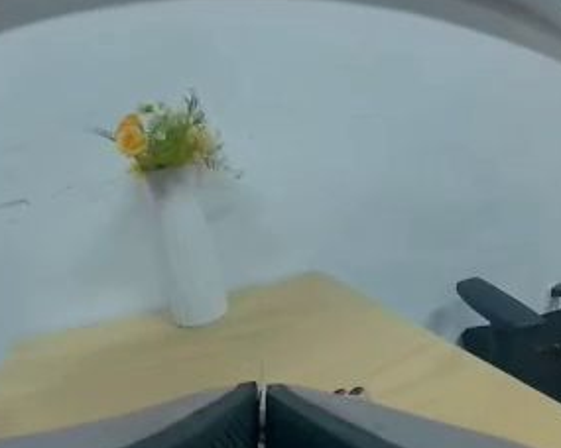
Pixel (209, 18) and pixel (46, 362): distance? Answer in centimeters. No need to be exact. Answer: ~69 cm.
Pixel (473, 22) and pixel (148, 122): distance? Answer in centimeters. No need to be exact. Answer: ~102 cm.
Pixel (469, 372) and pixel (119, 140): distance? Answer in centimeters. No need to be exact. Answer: ~49 cm.
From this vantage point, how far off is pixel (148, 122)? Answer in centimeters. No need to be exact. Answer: ~37 cm.
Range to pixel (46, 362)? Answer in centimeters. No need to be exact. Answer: ~35 cm.
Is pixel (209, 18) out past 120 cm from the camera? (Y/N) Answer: N.
